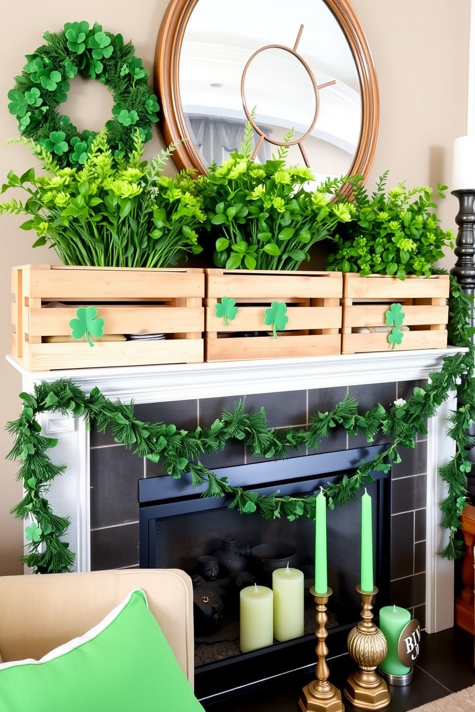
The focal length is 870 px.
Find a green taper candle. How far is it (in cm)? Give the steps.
Pixel: (321, 544)
Edges: (321, 487), (321, 595)
Apparent span = 595 - 487 = 108 px
Real span ≈ 26.7 cm
Distance from the camera = focal length * real span / apparent span = 870 * 26.7 / 108 = 215.1 cm
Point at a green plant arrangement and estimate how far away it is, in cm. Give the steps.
Pixel: (265, 211)
Edges: (202, 191), (327, 232)
Apparent span = sqrt((327 - 202)^2 + (232 - 191)^2) = 132 px
Real span ≈ 31.6 cm
Distance from the camera = focal length * real span / apparent span = 870 * 31.6 / 132 = 208.3 cm
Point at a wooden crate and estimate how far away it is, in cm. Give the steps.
Pixel: (117, 312)
Edges: (11, 316), (204, 315)
Apparent span = sqrt((204 - 11)^2 + (316 - 315)^2) = 193 px
Real span ≈ 43.4 cm
Distance from the camera = focal length * real span / apparent span = 870 * 43.4 / 193 = 195.6 cm
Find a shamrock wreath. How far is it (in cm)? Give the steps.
Pixel: (56, 87)
Edges: (11, 101), (147, 84)
Apparent span = sqrt((147 - 11)^2 + (101 - 84)^2) = 137 px
Real span ≈ 32.8 cm
Distance from the camera = focal length * real span / apparent span = 870 * 32.8 / 137 = 208.3 cm
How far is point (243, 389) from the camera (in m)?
2.174
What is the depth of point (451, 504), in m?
2.518
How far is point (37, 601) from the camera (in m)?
1.715
